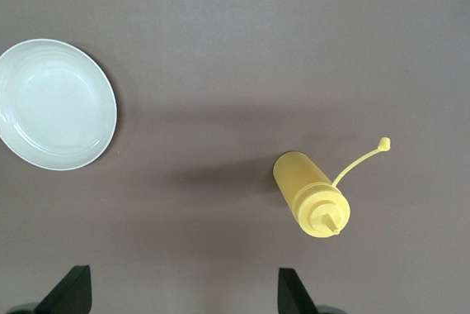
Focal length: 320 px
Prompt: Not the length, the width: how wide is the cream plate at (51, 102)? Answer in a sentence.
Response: The real-world width of the cream plate at (51, 102) is close to 20.2 cm.

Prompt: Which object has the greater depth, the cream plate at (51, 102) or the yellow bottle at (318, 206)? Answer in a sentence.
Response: When the cream plate at (51, 102) and the yellow bottle at (318, 206) are compared by camera distance, the farther is the cream plate.

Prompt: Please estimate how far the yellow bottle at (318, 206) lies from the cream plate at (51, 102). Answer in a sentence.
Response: Measured in 3D, the distance from the yellow bottle at (318, 206) to the cream plate at (51, 102) is 42.1 cm.

